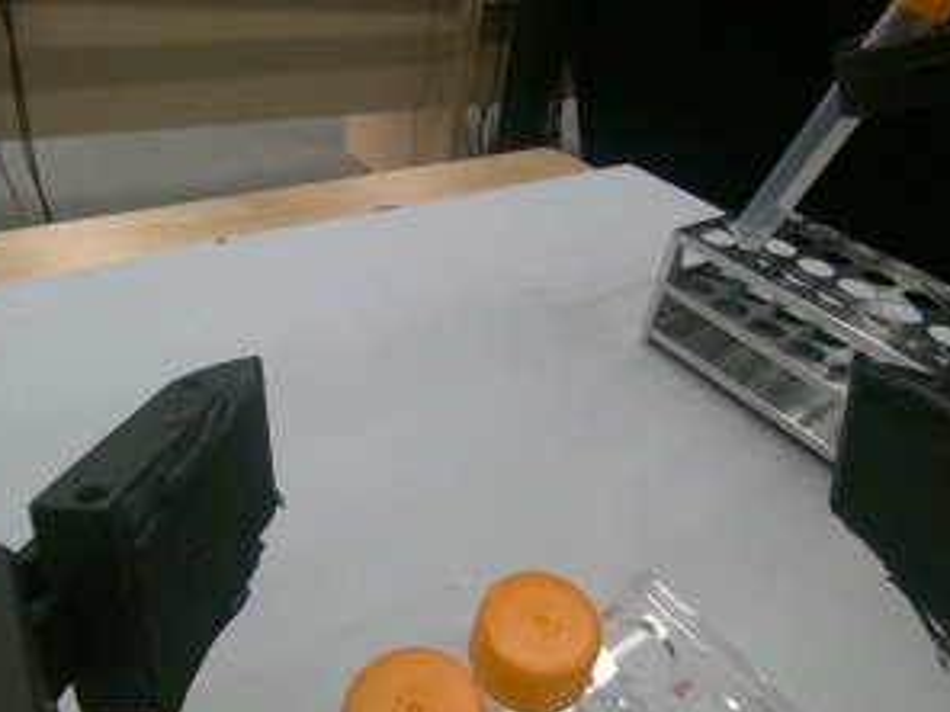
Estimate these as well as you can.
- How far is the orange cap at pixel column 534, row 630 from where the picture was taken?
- Approx. 11.2 cm
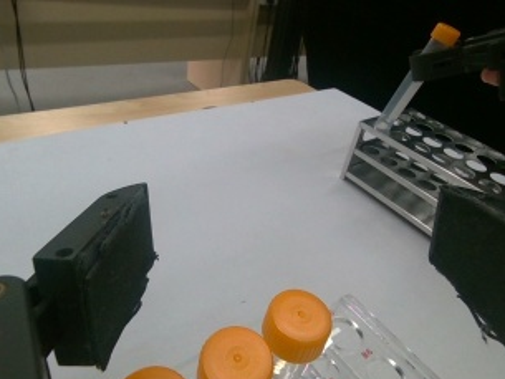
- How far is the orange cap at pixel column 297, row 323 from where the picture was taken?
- Approx. 11.0 cm
